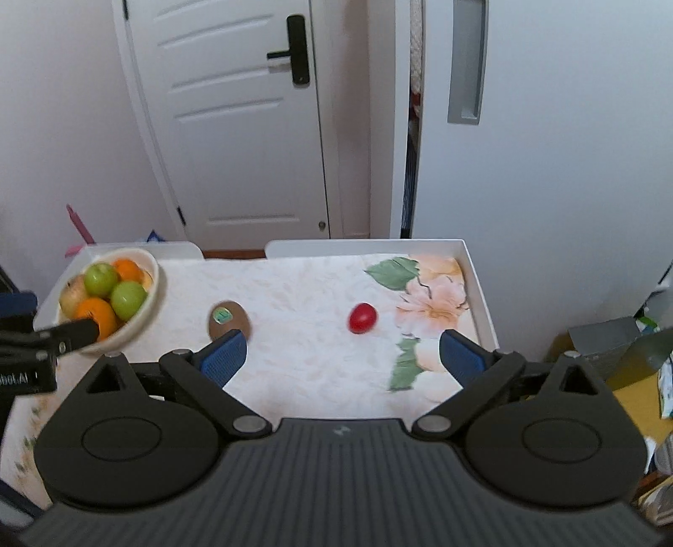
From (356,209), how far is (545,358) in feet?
3.30

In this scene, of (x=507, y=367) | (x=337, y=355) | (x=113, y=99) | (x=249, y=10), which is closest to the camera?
(x=507, y=367)

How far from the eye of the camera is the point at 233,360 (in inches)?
4.50

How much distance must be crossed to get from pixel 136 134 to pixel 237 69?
555 millimetres

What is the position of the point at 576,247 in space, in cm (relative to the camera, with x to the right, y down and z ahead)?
(48.2, -2.4, 50.5)

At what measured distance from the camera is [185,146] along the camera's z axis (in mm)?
1206

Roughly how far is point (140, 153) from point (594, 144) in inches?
61.52

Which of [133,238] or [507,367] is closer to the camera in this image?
[507,367]

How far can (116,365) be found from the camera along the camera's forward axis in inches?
2.75

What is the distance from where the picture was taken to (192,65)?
3.146ft

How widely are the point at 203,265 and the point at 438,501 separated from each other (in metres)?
0.46

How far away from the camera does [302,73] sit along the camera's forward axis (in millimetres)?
991

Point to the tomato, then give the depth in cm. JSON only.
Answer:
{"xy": [362, 318], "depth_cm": 34.2}

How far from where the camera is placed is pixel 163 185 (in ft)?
4.36

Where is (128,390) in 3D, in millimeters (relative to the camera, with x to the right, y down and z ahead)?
(-51, 32, 58)

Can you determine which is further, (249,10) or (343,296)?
(249,10)

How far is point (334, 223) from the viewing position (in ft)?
4.85

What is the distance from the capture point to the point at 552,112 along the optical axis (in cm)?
33.7
